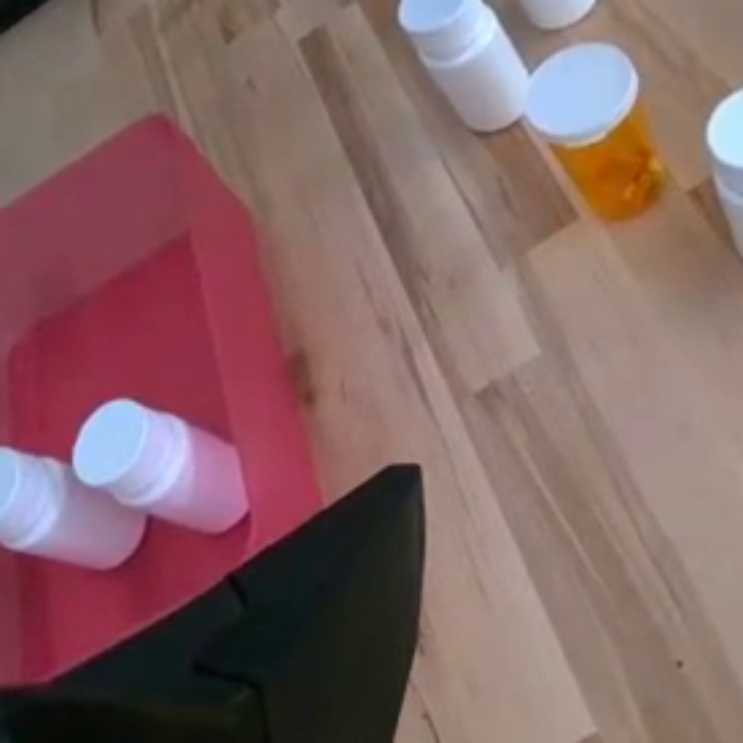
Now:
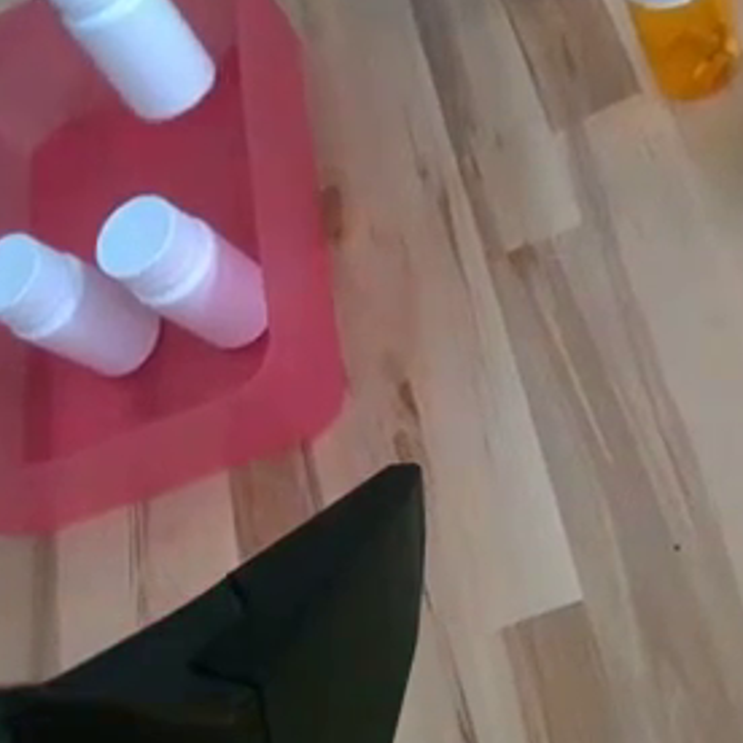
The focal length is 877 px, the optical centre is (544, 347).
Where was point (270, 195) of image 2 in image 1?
[237, 373]
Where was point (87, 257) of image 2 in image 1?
[66, 463]
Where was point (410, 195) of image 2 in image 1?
[374, 348]
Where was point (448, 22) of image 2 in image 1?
[388, 178]
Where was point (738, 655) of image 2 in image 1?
out of view
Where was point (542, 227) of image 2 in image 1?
[503, 362]
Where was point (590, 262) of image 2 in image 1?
[554, 389]
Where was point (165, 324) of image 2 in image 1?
[149, 519]
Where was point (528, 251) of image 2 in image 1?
[494, 388]
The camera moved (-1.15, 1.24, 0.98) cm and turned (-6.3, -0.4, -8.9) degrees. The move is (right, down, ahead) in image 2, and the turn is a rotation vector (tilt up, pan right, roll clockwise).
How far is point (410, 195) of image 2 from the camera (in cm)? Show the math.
Match in image 1: (374, 348)
Lens distortion: small
Corrected for the turn = (374, 348) rotated by (6.3, 0.4, 8.9) degrees = (388, 226)
Parallax in y = 226 - 195 = 31 px
Pixels from centre = 226 - 347 = -121 px
Depth = (focal length × move down - pixels from centre × move ahead) / parallax = (877 × 1.24 - (-121) × 0.98) / 31 = (1087.48 - (-118.58)) / 31 = 1206.06 / 31 = 38.9 cm
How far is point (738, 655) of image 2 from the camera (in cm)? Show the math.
Match in image 1: out of view, so can't triangulate
Depth by eye ≈ 28.2 cm
